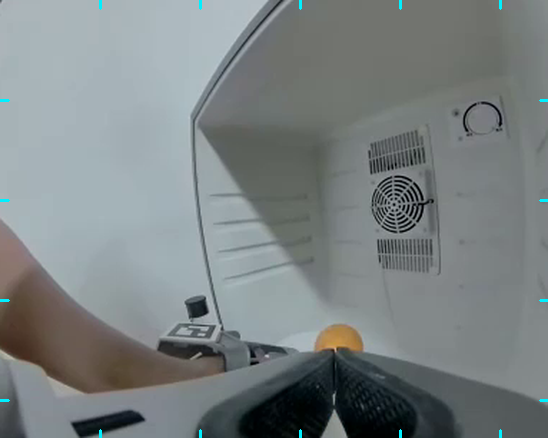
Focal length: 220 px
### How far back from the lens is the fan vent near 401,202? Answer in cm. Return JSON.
{"estimate_cm": 24.9}

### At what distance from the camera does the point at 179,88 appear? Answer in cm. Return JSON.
{"estimate_cm": 59.2}

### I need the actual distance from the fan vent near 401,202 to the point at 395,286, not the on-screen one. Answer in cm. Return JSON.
{"estimate_cm": 12.4}

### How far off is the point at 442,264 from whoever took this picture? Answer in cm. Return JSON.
{"estimate_cm": 20.5}

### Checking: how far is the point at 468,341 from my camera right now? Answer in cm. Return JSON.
{"estimate_cm": 17.1}

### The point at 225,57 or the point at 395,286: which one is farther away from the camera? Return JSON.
{"estimate": "point at 395,286"}

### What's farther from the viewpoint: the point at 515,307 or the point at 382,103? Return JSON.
{"estimate": "point at 382,103"}

